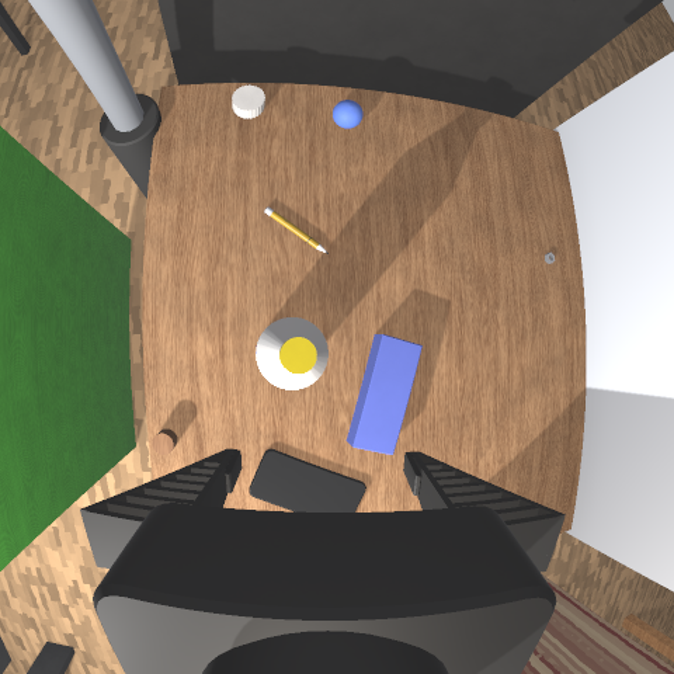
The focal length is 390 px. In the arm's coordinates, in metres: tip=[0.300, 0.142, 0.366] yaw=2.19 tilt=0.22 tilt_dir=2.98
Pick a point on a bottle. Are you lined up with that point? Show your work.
Bottle: at (292, 353)
Spot straight below the gripper: (276, 377)
Error right in the picture ≈ 0.004 m
Error up in the picture ≈ 0.037 m
Picture right, in the arm's axes = (cos(yaw), sin(yaw)) = (cos(2.19), sin(2.19)) = (-0.580, 0.814)
Picture up, in the arm's axes = (-sin(yaw), cos(yaw)) = (-0.814, -0.580)
Move = error right · picture right + error up · picture up = 0.004 · (-0.580, 0.814) + 0.037 · (-0.814, -0.580) = (-0.032, -0.018) m
Goal = tip + move = (0.300, 0.142) + (-0.032, -0.018) = (0.268, 0.124) m
Length of the move = √((-0.032)² + (-0.018)²) = 0.037 m
Lined up (within 0.02 m)? 0.037 ≥ 0.02, so no
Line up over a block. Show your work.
Block: at (384, 393)
Spot straight below the gripper: (276, 377)
Error right in the picture ≈ 0.129 m
Error up in the picture ≈ -0.017 m
Picture right, in the arm's axes = (cos(yaw), sin(yaw)) = (cos(2.19), sin(2.19)) = (-0.580, 0.814)
Picture up, in the arm's axes = (-sin(yaw), cos(yaw)) = (-0.814, -0.580)
Move = error right · picture right + error up · picture up = 0.129 · (-0.580, 0.814) + (-0.017) · (-0.814, -0.580) = (-0.061, 0.115) m
Goal = tip + move = (0.300, 0.142) + (-0.061, 0.115) = (0.239, 0.257) m
Length of the move = √((-0.061)² + 0.115²) = 0.130 m
Lined up before moving (within 0.02 m)? 0.130 ≥ 0.02, so no
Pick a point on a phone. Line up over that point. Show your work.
Phone: at (304, 486)
Spot straight below the gripper: (276, 377)
Error right in the picture ≈ 0.035 m
Error up in the picture ≈ -0.143 m
Picture right, in the arm's axes = (cos(yaw), sin(yaw)) = (cos(2.19), sin(2.19)) = (-0.580, 0.814)
Picture up, in the arm's axes = (-sin(yaw), cos(yaw)) = (-0.814, -0.580)
Move = error right · picture right + error up · picture up = 0.035 · (-0.580, 0.814) + (-0.143) · (-0.814, -0.580) = (0.096, 0.111) m
Goal = tip + move = (0.300, 0.142) + (0.096, 0.111) = (0.396, 0.253) m
Length of the move = √(0.096² + 0.111²) = 0.147 m
Lined up before moving (within 0.02 m)? 0.147 ≥ 0.02, so no
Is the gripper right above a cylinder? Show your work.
Cylinder: at (164, 441)
Spot straight below the gripper: (276, 377)
Error right in the picture ≈ -0.139 m
Error up in the picture ≈ -0.078 m
Picture right, in the arm's axes = (cos(yaw), sin(yaw)) = (cos(2.19), sin(2.19)) = (-0.580, 0.814)
Picture up, in the arm's axes = (-sin(yaw), cos(yaw)) = (-0.814, -0.580)
Move = error right · picture right + error up · picture up = -0.139 · (-0.580, 0.814) + (-0.078) · (-0.814, -0.580) = (0.144, -0.068) m
Goal = tip + move = (0.300, 0.142) + (0.144, -0.068) = (0.444, 0.074) m
Length of the move = √(0.144² + (-0.068)²) = 0.159 m
Lined up (within 0.02 m)? 0.159 ≥ 0.02, so no
